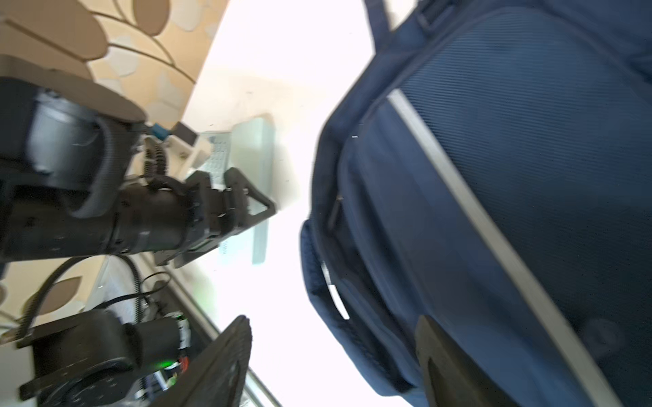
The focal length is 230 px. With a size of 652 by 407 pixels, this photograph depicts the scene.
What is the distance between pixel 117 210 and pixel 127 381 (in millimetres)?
209

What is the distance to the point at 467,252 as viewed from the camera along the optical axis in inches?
5.75

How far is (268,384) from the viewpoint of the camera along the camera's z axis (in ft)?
0.896

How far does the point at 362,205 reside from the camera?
0.186 meters

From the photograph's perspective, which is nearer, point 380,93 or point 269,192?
point 380,93

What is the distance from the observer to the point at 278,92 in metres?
0.343

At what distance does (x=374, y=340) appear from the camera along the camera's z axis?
0.598 ft

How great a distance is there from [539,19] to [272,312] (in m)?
0.352

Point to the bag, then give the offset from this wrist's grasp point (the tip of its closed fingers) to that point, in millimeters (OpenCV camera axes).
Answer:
[529, 176], offset (121, -63, 45)

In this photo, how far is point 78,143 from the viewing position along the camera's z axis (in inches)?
6.16

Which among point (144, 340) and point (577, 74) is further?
point (144, 340)

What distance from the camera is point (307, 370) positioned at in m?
0.254

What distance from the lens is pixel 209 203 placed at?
0.769ft

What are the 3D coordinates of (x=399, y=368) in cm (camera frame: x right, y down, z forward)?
(5.1, 11.9, 17.0)

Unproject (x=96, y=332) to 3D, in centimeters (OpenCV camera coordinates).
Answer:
(-26.5, 14.1, 25.7)

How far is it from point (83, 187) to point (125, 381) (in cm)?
23.4

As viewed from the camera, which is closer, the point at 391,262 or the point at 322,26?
the point at 391,262

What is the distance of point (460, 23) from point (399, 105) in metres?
0.074
